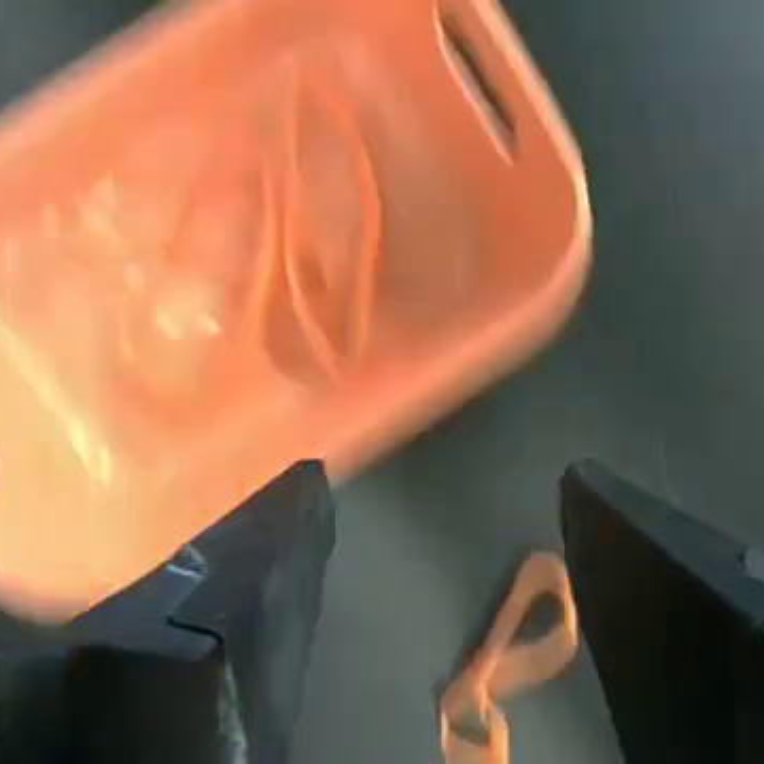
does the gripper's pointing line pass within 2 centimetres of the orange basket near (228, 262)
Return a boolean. false
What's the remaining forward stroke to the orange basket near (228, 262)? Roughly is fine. 4 inches
